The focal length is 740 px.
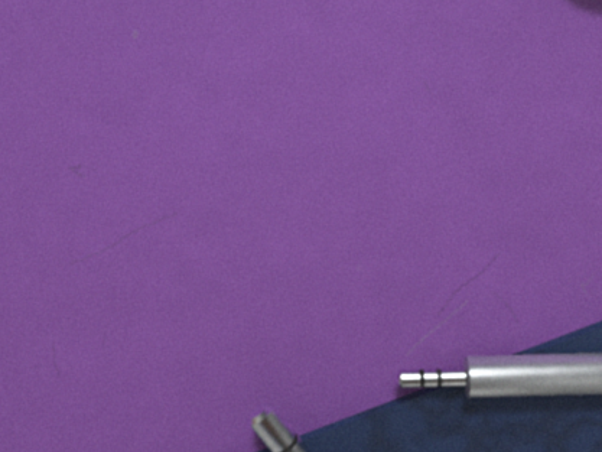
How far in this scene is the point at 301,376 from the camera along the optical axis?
0.519ft

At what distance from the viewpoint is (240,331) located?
0.155m

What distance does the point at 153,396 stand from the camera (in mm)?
161

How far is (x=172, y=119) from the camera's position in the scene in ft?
0.466

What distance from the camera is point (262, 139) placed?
143 mm

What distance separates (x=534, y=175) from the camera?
0.143m

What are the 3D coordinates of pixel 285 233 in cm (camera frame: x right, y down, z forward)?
(-0.3, 0.1, 14.8)

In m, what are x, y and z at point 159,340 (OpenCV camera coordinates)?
(-0.030, 0.024, 0.157)

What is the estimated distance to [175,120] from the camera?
14.2 centimetres

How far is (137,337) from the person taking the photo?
6.17 inches

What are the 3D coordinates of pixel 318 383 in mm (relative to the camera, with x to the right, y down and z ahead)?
(4, 34, 159)

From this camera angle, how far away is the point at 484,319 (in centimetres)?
15.3
